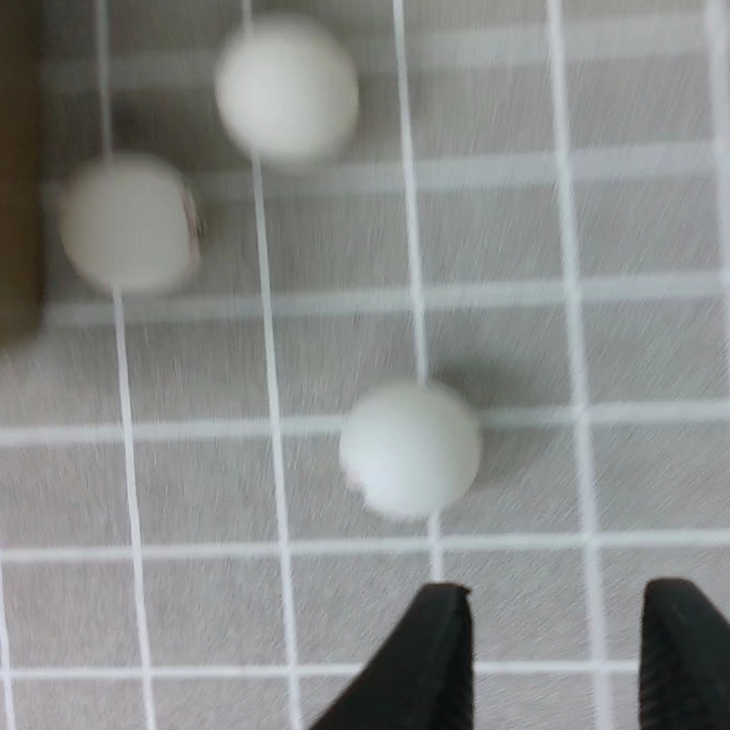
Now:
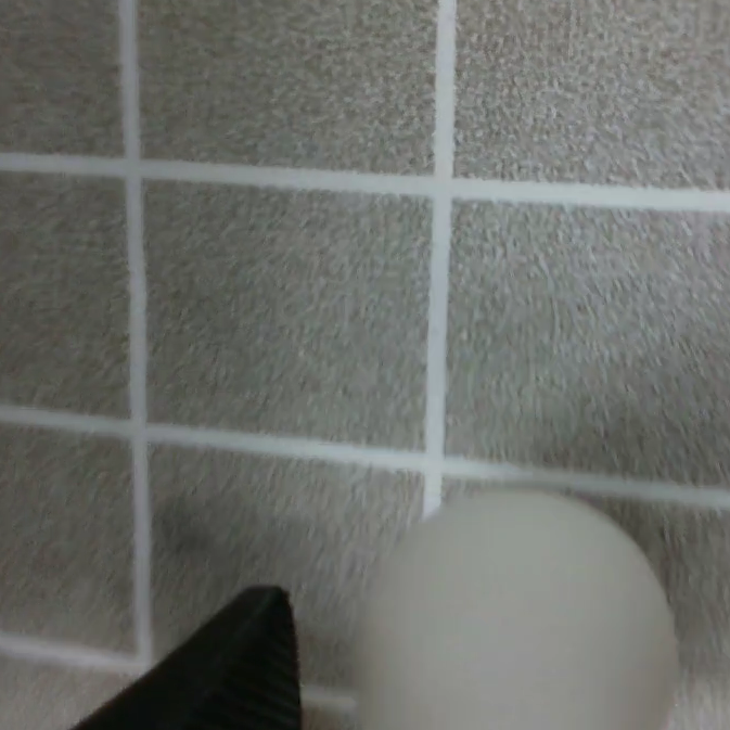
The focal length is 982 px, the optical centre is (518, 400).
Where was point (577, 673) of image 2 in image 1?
[307, 70]
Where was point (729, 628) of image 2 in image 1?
[397, 124]
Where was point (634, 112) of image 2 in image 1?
out of view
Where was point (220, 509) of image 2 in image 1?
[147, 114]
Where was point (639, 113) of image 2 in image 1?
out of view
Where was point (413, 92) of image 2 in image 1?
out of view
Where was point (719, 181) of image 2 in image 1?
out of view
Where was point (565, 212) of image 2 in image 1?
out of view
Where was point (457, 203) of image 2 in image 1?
out of view
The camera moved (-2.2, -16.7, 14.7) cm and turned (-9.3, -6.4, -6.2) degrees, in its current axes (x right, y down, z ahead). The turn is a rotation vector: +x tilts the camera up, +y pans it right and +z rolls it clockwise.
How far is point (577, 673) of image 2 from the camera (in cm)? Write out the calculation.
Match in image 1: (307, 70)
Lens distortion: small
With the camera's turn undone = (307, 70) rotated by (9.3, 6.4, 6.2) degrees = (456, -129)
Shift in y = -129 - 673 = -802 px
Pixels from centre = -129 - 400 = -529 px
Depth = (focal length * move down - pixels from centre * move ahead) / shift = (982 * (-16.7) - (-529) * 14.7) / (-802) = (-16399.4 - (-7776.3)) / (-802) = -8623.1 / (-802) = 10.8 cm
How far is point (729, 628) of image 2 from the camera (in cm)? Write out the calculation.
Match in image 1: (397, 124)
Lens distortion: small
With the camera's turn undone = (397, 124) rotated by (9.3, 6.4, 6.2) degrees = (544, -62)
Shift in y = -62 - 628 = -690 px
Pixels from centre = -62 - 400 = -462 px
Depth = (focal length * move down - pixels from centre * move ahead) / shift = (982 * (-16.7) - (-462) * 14.7) / (-690) = (-16399.4 - (-6791.4)) / (-690) = -9608 / (-690) = 13.9 cm
